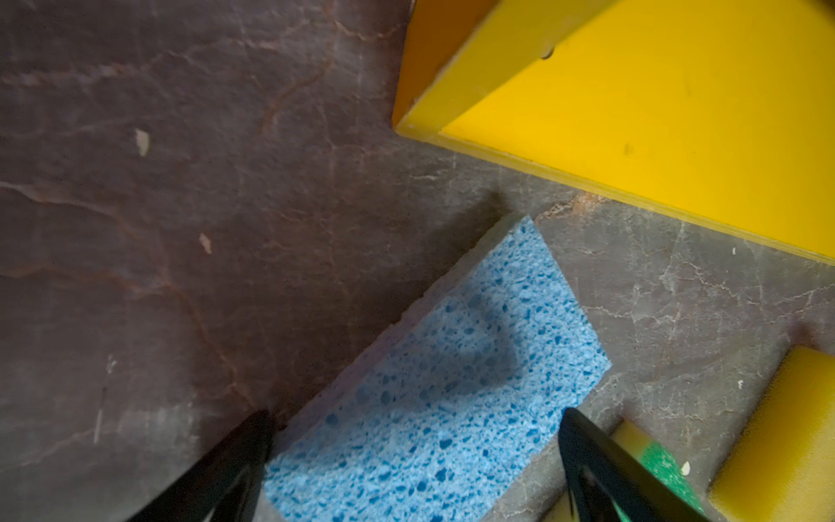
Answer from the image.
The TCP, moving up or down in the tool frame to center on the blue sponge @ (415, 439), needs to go 9 millimetres down.
